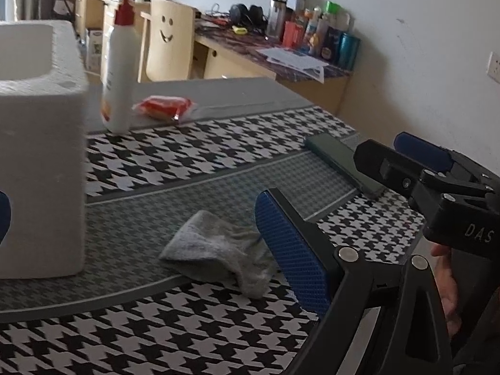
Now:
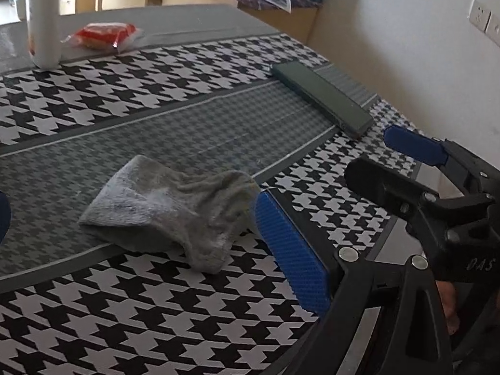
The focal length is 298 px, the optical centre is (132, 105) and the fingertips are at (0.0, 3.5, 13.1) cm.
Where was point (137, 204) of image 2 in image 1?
[206, 244]
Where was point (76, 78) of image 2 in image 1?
[144, 144]
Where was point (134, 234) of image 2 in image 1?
[200, 267]
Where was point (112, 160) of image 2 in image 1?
[179, 213]
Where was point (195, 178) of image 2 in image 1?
[244, 229]
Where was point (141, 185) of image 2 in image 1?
[205, 233]
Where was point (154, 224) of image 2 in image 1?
[219, 258]
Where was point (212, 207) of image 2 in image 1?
[257, 249]
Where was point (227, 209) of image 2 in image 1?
[269, 251]
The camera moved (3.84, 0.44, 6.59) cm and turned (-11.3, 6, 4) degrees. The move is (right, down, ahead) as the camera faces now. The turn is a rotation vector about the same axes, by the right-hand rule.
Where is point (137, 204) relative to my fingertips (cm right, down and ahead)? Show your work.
In image 1: (206, 244)
Lens distortion: too large to triangulate
Depth ≈ 17.1 cm
Right of the camera ≈ 0.3 cm
Down from the camera ≈ 5.9 cm
Offset = (right, down, depth) - fingertips = (0.3, 5.9, 17.1) - (0.0, 3.5, 13.1) = (0.3, 2.4, 4.0) cm
If I closed now, would that point be between the fingertips? no
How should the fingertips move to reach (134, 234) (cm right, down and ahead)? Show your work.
In image 1: (200, 267)
Lens distortion: too large to triangulate
Depth ≈ 17.5 cm
Right of the camera ≈ 0.1 cm
Down from the camera ≈ 8.1 cm
Offset = (right, down, depth) - fingertips = (0.1, 8.1, 17.5) - (0.0, 3.5, 13.1) = (0.1, 4.6, 4.4) cm
If I closed now, would that point be between the fingertips? no
